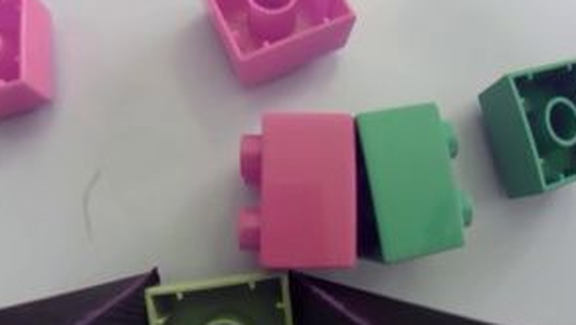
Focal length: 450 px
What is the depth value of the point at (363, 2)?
131 millimeters
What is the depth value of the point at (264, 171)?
90 millimeters
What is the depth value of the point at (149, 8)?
127 millimeters
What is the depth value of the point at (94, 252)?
114 millimeters
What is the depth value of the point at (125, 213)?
117 millimeters
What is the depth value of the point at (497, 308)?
117 millimeters
